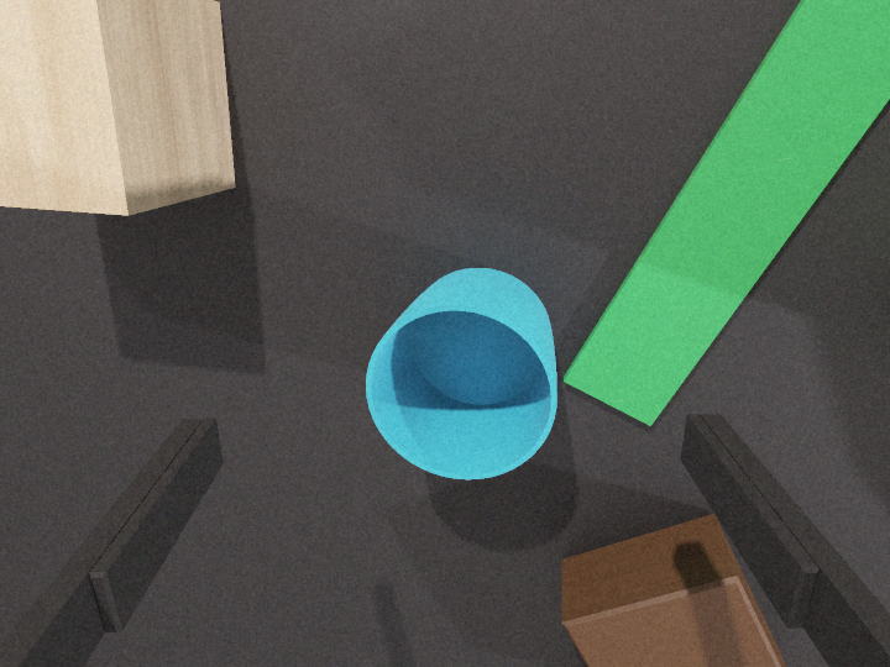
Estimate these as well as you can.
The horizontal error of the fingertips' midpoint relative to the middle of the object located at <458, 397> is 0.6 cm.
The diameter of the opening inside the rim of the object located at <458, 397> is 4.5 cm.
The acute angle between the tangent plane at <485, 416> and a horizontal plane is 86 deg.
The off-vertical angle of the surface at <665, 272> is 90 deg.
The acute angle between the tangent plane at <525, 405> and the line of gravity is 3 deg.
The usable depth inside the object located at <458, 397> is 3.7 cm.
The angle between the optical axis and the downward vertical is 23 deg.
